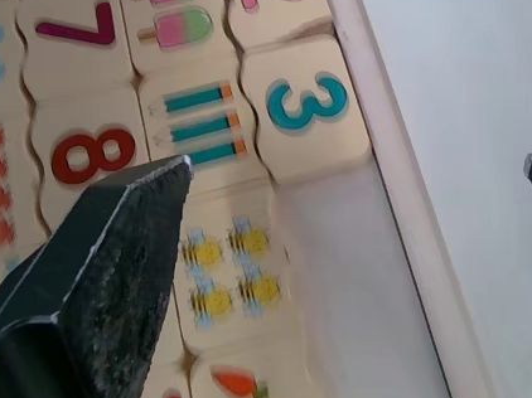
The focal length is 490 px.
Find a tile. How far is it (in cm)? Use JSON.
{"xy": [313, 134], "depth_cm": 12.7}
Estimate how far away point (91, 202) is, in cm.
7.0
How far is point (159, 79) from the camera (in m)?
0.13
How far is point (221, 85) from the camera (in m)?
0.13
